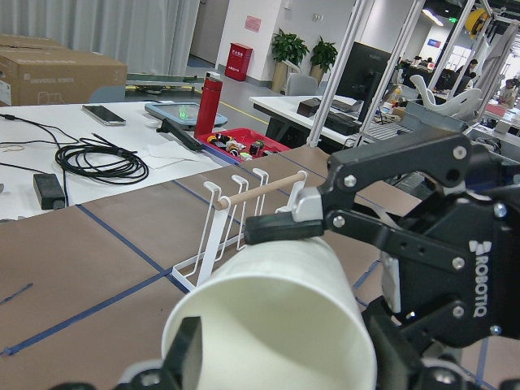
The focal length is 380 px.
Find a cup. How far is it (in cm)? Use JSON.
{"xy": [277, 309], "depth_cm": 19.0}
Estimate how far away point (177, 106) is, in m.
1.546
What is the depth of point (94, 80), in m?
2.899
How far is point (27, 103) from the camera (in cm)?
252.6
